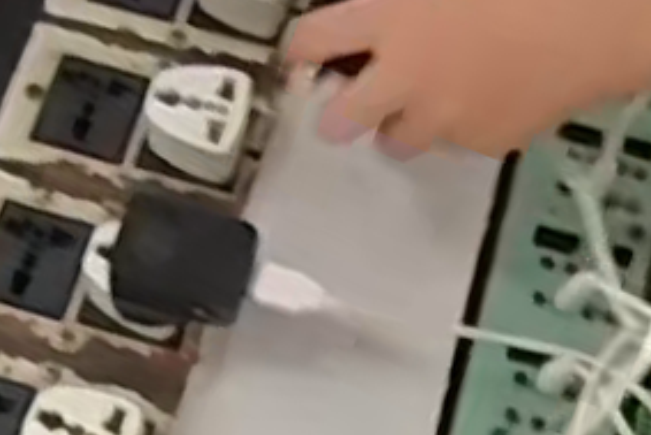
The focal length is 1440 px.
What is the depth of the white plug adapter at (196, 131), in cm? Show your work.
Endpoints: (201, 63), (202, 183)
True size ≈ 4.7 cm
Size in pixels = √((202 - 201)² + (183 - 63)²) = 120 px
Depth = focal length · true size / size in pixels = 1440 · 4.7 / 120 = 56.4 cm
